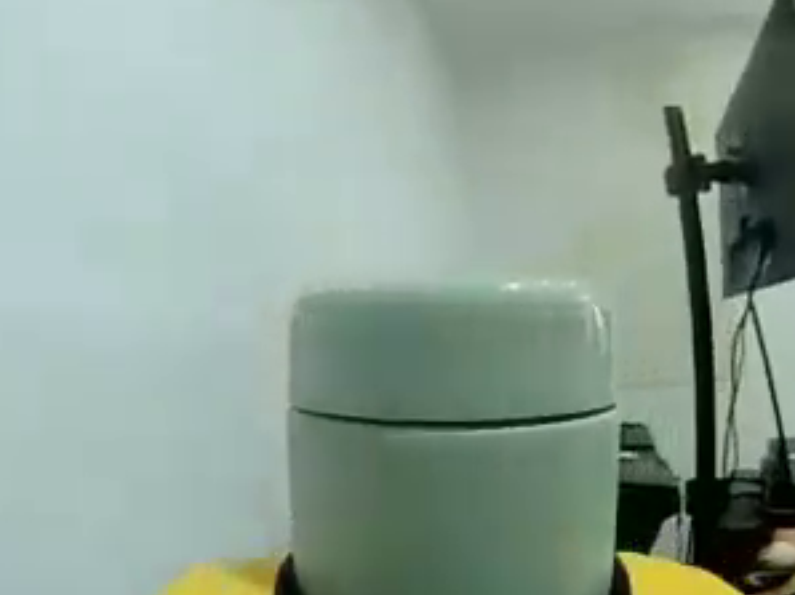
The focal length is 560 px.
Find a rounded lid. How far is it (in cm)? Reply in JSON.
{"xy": [462, 353], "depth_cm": 7.4}
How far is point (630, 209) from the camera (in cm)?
219.8
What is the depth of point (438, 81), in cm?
217.2
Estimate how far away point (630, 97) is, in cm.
218.3
